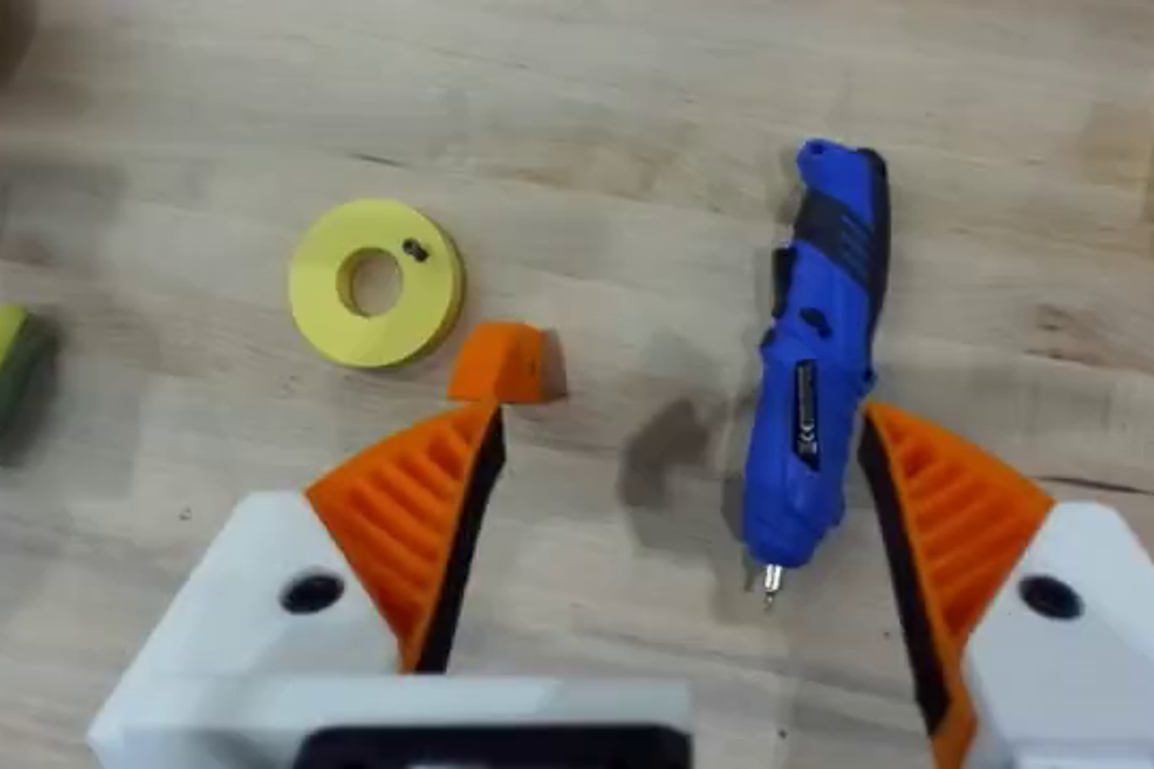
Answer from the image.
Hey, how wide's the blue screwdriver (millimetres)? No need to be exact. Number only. 52
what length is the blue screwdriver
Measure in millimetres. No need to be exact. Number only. 198
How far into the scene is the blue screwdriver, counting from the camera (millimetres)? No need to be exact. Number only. 365
